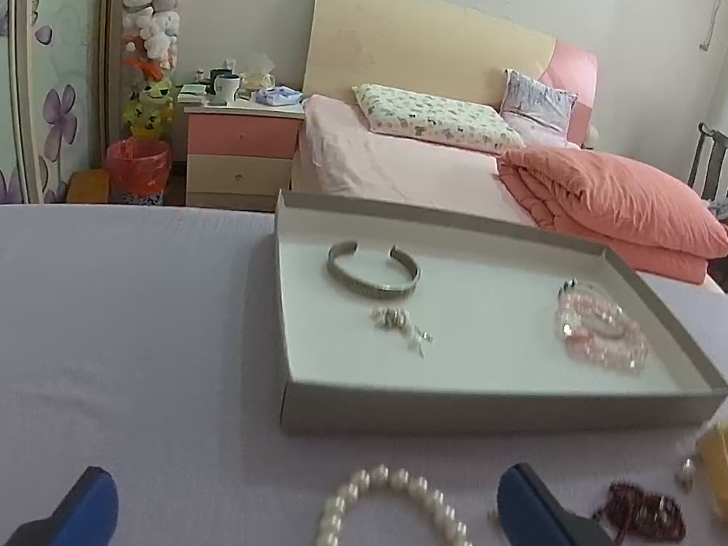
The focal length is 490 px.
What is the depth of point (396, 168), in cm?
141.3
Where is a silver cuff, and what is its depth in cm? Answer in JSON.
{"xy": [343, 247], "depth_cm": 35.8}
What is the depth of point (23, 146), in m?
1.17
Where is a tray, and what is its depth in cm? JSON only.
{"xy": [497, 369], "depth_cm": 28.8}
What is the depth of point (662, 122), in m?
2.13
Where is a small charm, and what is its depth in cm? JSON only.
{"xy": [388, 319], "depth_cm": 30.1}
